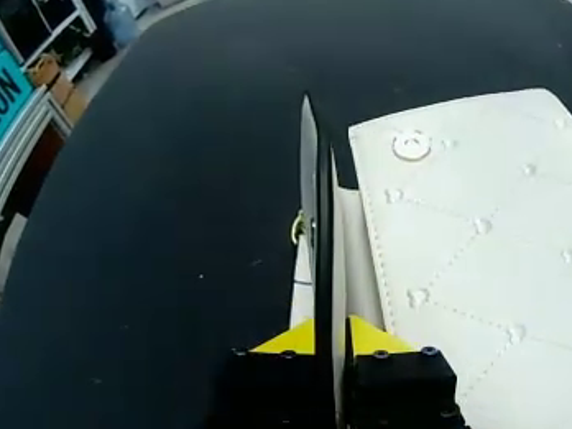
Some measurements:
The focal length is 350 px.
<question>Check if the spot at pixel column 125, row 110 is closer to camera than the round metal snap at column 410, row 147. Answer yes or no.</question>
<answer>No</answer>
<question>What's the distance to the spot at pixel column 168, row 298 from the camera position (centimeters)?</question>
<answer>About 21.8 cm</answer>
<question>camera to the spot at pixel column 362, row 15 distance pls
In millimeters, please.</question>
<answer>About 352 mm</answer>
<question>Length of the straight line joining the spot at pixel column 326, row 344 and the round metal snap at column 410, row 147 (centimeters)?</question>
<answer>About 16.3 cm</answer>
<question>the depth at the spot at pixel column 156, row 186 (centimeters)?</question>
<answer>About 28.2 cm</answer>
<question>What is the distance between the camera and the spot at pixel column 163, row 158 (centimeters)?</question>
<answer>About 30.1 cm</answer>
